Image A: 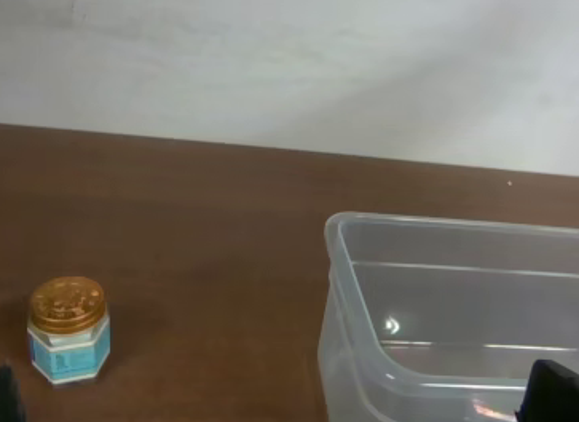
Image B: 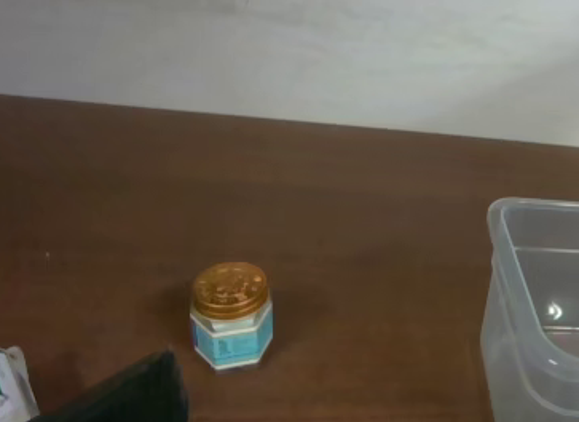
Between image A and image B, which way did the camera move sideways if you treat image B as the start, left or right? right
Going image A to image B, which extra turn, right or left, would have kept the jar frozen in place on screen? right
